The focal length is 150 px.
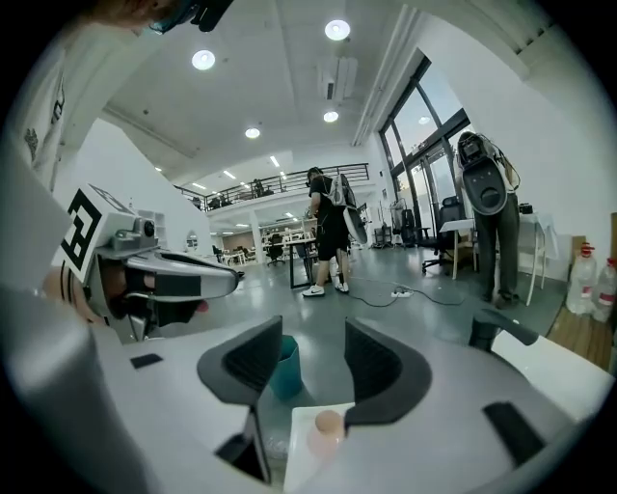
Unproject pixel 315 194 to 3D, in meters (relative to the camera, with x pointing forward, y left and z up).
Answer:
(1.672, -0.044, 0.632)

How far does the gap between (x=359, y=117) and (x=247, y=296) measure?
23.306 ft

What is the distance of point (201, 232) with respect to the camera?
395.7 centimetres

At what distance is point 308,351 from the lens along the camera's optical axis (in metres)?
0.923

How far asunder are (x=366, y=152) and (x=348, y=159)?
874 millimetres

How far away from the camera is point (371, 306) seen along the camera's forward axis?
1423 mm

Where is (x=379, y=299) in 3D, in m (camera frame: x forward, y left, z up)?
(1.534, -0.773, -0.600)

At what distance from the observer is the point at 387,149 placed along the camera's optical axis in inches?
175.82

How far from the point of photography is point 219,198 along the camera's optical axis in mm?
6542

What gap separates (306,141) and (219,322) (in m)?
7.035

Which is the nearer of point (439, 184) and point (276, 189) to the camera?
point (439, 184)

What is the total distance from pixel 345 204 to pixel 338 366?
1.525 meters

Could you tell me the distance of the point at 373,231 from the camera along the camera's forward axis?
5.789 m

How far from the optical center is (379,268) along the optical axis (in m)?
2.716

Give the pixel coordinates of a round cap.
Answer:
[328, 426]

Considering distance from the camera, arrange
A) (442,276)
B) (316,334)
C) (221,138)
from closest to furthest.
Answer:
1. (316,334)
2. (442,276)
3. (221,138)

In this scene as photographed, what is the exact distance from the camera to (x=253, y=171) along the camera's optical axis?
23.175 feet

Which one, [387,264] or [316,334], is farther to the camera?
[387,264]
